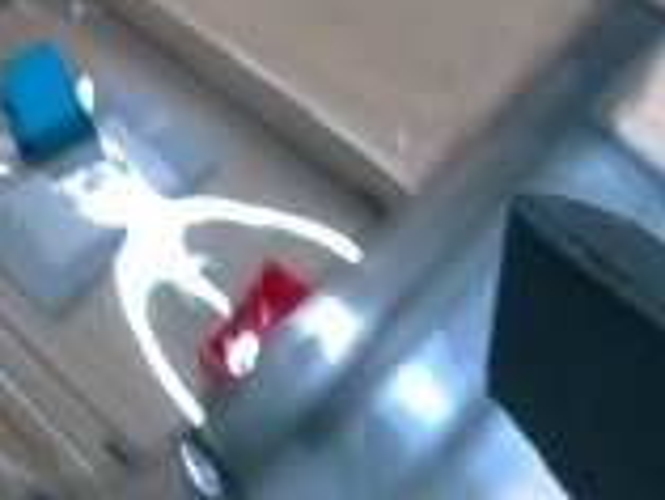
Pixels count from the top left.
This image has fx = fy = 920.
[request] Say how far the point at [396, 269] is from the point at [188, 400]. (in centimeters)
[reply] 13.4 cm
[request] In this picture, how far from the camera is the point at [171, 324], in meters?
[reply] 0.259 m
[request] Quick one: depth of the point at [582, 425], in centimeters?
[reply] 9.1 cm
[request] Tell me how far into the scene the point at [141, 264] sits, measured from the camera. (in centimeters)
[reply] 26.6 cm
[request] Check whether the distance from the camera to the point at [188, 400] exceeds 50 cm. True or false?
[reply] false
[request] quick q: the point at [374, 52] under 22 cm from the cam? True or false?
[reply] false
